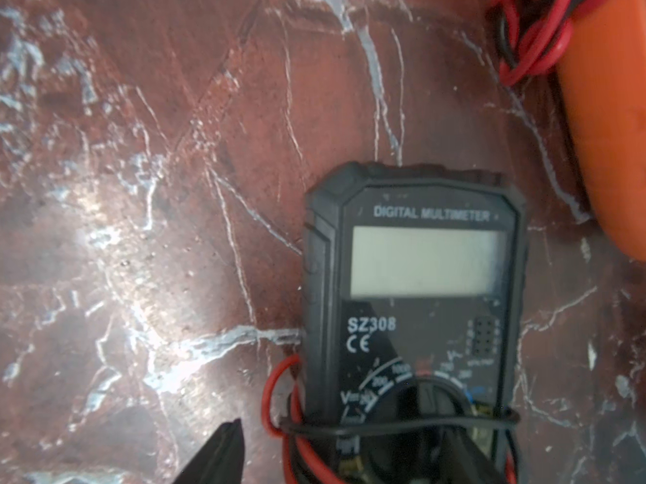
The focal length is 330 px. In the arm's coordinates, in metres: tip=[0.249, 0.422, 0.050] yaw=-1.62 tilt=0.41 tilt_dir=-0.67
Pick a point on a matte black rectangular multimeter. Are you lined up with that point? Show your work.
Matte black rectangular multimeter: pixel (413, 268)
Where the gripper would land: (339, 439)
Error right in the picture ≈ 0.018 m
Error up in the picture ≈ 0.048 m
Picture right, in the arm's axes = (cos(yaw), sin(yaw)) = (cos(-1.62), sin(-1.62)) = (-0.049, -0.999)
Picture up, in the arm's axes = (-sin(yaw), cos(yaw)) = (0.999, -0.049)
Move = error right × picture right + error up × picture up = 0.018 × (-0.049, -0.999) + 0.048 × (0.999, -0.049) = (0.047, -0.020) m
Target = tip + move = (0.249, 0.422) + (0.047, -0.020) = (0.296, 0.402) m
Distance to move = √(0.047² + (-0.020)²) = 0.051 m
Lined up (within 0.02 m)? 0.051 ≥ 0.02, so no
